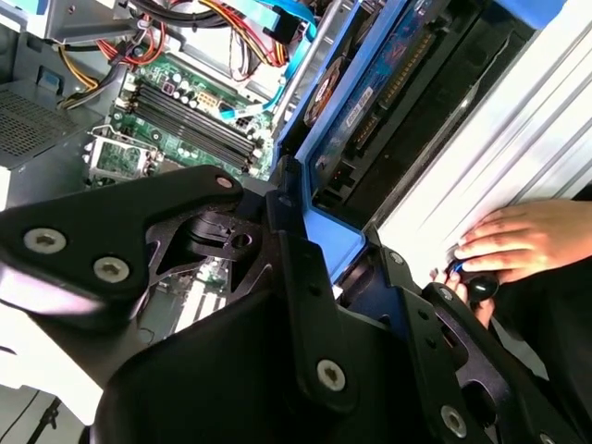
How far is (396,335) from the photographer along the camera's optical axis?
0.301 feet

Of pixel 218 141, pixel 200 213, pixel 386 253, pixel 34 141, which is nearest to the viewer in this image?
pixel 200 213

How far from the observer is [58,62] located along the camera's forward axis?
37.5 centimetres

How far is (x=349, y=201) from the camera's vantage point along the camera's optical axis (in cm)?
14.5

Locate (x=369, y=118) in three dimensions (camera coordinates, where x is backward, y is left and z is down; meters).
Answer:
(-0.135, -0.027, -0.037)

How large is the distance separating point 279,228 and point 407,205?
0.385 m

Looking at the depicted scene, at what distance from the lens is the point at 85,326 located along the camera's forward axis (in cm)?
6.4

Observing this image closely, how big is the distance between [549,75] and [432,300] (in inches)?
15.17

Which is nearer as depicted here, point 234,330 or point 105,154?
point 234,330

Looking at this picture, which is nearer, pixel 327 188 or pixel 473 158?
pixel 327 188

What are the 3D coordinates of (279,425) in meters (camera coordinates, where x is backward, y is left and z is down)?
(-0.061, 0.003, 0.034)

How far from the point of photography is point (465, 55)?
0.397 feet

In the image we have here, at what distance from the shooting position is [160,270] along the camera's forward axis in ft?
0.324

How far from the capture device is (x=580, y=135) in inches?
16.00

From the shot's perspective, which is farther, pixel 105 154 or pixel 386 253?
pixel 105 154

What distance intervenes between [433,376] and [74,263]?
7.4 cm

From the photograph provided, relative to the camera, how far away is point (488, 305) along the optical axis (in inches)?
18.35

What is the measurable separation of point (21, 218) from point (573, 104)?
494 mm

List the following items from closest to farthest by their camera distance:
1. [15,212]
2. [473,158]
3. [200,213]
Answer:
1. [15,212]
2. [200,213]
3. [473,158]

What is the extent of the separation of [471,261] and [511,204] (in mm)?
86

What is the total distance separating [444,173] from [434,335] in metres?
0.385

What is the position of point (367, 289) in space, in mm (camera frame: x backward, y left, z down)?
(-121, -24, 23)

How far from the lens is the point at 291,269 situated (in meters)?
0.086
